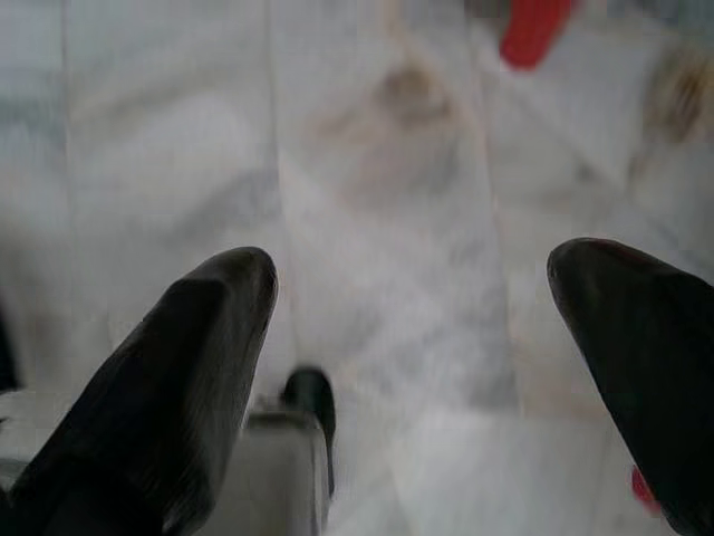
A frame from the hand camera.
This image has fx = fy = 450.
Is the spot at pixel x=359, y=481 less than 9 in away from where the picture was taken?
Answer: No
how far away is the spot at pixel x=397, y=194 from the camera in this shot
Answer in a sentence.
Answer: The camera is 25.8 in from the spot at pixel x=397, y=194.
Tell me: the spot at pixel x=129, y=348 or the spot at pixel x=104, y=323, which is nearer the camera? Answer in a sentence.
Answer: I'd say the spot at pixel x=129, y=348.
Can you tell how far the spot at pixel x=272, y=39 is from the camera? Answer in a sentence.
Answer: The depth is 27.7 in.
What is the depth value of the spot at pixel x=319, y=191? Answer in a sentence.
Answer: The depth is 25.8 in.
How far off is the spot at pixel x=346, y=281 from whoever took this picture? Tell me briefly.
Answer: Roughly 25.0 in.
